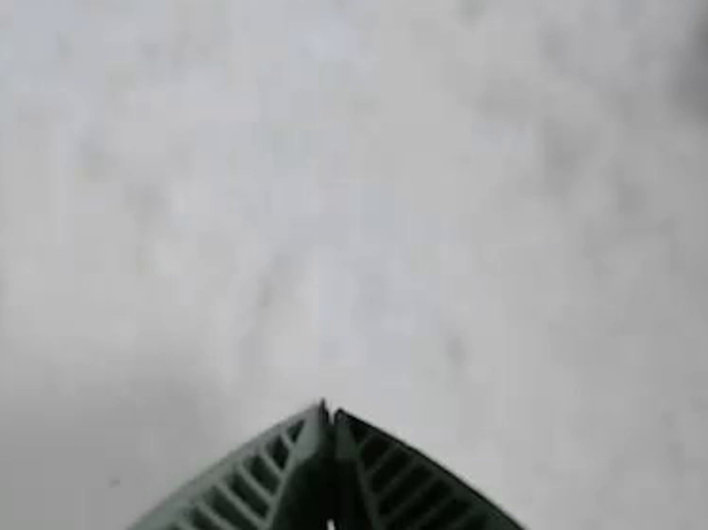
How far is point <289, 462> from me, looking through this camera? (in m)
0.109 m
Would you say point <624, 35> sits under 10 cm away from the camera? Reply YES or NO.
NO
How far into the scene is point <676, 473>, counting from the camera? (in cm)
14.1 cm
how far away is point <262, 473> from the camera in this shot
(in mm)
109 mm
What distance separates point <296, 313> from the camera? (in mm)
148 mm
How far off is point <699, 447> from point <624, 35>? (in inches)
2.8 in
